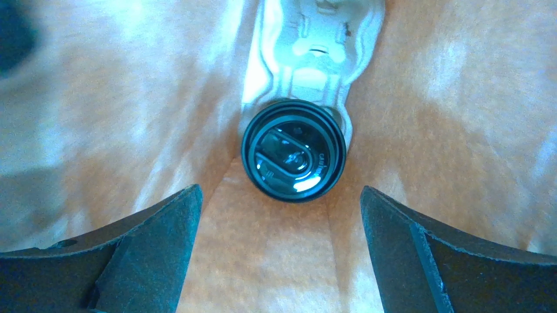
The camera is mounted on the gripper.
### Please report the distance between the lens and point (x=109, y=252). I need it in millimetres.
71

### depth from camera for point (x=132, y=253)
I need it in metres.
0.081

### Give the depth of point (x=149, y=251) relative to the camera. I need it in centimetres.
9.2

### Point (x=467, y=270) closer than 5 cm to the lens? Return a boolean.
False

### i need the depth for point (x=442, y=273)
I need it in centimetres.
7.4

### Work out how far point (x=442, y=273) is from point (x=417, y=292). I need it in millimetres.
18

